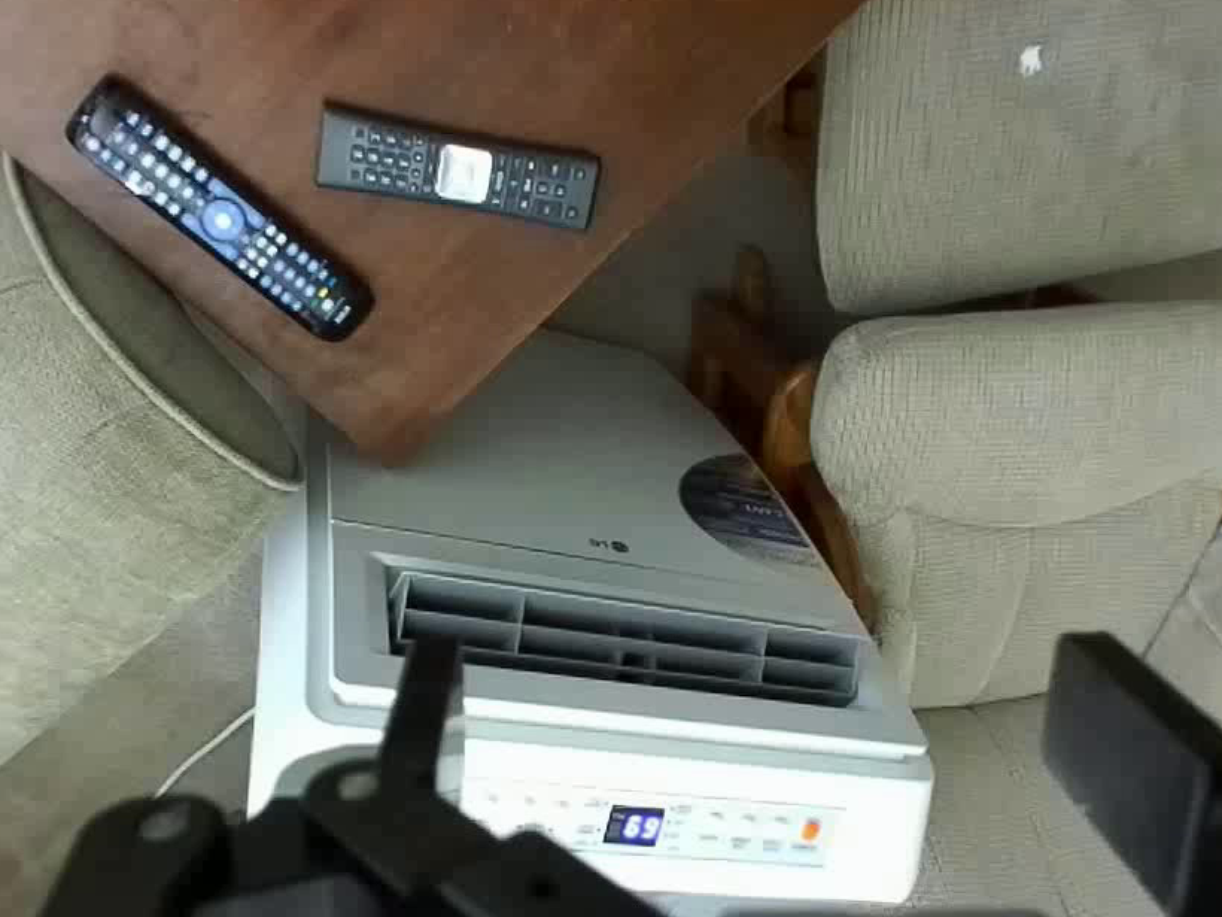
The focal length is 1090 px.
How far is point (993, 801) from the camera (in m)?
1.25
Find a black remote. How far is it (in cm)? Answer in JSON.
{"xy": [121, 133], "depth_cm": 68.7}
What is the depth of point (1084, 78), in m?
1.01
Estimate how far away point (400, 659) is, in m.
0.65
